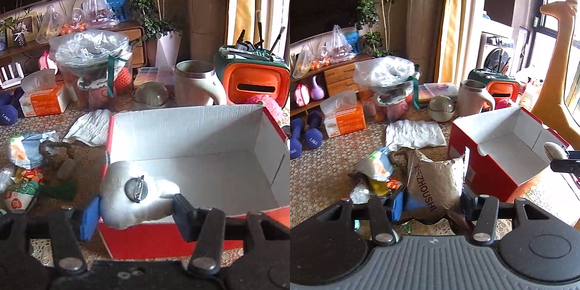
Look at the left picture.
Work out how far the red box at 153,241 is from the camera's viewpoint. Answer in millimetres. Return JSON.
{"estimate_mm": 244}
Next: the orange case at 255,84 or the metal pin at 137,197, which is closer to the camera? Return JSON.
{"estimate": "metal pin"}
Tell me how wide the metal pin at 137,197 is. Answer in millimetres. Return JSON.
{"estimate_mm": 14}
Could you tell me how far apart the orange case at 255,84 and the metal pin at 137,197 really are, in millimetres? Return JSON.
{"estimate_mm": 476}
